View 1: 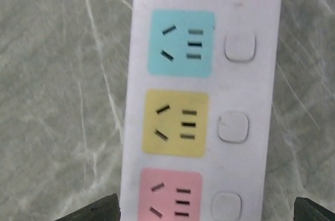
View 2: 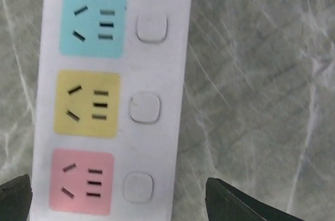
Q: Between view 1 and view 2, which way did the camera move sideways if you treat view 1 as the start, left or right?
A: Right
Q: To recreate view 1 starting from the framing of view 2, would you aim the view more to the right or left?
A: Left
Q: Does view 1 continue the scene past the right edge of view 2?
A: No
